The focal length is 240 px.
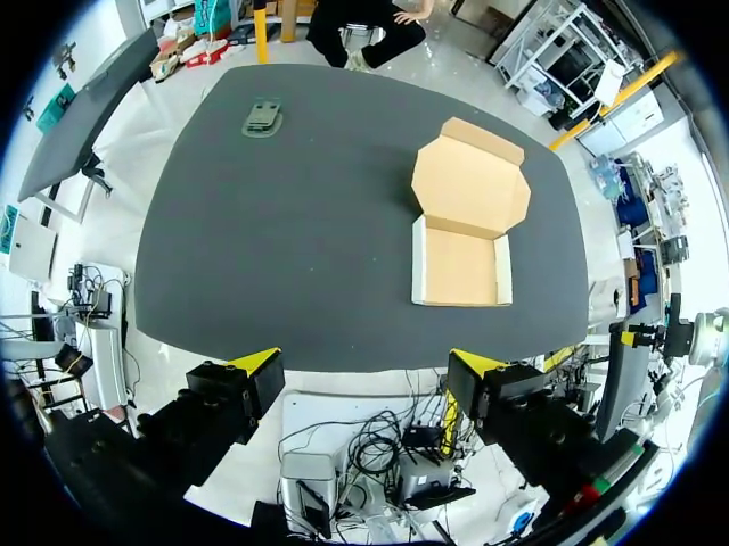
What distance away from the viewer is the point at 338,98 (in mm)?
447

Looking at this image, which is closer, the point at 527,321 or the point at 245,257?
the point at 245,257

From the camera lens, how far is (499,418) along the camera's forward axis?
6.4 cm

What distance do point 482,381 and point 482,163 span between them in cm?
39.3

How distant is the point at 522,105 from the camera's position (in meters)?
1.970

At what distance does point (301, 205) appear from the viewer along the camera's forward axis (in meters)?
0.384

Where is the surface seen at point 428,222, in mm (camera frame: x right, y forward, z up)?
(109, 408, 79)

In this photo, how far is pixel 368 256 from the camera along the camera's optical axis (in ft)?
1.285

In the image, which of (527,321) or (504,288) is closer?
(504,288)

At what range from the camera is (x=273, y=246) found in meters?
0.362

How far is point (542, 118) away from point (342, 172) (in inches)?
134.57

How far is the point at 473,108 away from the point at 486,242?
1.426 feet

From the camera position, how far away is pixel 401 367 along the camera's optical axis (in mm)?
372

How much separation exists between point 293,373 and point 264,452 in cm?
49.7

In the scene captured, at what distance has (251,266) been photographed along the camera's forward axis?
348 millimetres

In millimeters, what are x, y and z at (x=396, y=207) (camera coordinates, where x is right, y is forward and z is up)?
(55, 420, 107)

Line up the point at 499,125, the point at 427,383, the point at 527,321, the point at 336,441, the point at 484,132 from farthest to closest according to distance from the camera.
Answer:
the point at 427,383 > the point at 336,441 > the point at 499,125 > the point at 527,321 > the point at 484,132

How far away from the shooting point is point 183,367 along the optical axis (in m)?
0.888

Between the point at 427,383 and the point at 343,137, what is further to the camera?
the point at 427,383

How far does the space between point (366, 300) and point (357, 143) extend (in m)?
0.301

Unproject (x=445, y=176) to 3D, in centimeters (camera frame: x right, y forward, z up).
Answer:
(13.0, 35.9, 14.8)

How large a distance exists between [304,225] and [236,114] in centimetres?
32.1

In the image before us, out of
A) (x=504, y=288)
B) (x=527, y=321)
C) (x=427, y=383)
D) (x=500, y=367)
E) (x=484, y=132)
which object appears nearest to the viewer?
(x=500, y=367)
